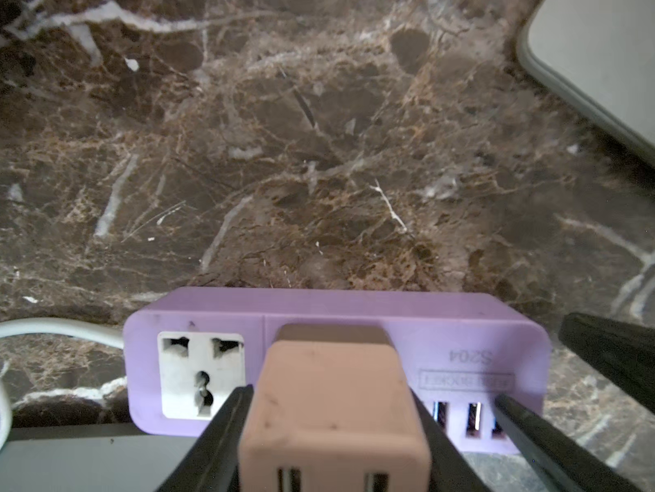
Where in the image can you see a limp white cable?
[36,330]

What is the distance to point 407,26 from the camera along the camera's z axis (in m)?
0.115

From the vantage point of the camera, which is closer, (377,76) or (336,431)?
(336,431)

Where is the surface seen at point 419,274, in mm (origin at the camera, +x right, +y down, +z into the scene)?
(42, 13, 128)

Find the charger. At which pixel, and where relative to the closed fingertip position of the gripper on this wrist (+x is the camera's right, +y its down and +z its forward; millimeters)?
(333,422), offset (4, -15, -36)

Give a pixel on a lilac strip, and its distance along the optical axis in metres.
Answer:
(462,324), 0.099 metres

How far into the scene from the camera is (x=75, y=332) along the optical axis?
0.131 m

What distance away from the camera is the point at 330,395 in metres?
0.067

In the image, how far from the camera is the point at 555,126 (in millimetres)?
118

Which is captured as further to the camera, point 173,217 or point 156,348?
point 173,217

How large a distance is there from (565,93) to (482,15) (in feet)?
0.144

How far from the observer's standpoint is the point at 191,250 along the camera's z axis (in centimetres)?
13.0

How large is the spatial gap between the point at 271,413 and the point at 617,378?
12.0 centimetres

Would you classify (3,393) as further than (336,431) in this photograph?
Yes

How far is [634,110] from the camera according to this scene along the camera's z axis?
0.104 meters

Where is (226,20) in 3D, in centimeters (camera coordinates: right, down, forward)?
(-4.3, -9.1, 11.7)

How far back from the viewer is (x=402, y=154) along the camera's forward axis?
0.122 meters

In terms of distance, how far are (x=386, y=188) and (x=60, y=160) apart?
6.05 inches

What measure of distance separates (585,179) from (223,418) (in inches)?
6.42

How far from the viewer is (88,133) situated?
12.4cm
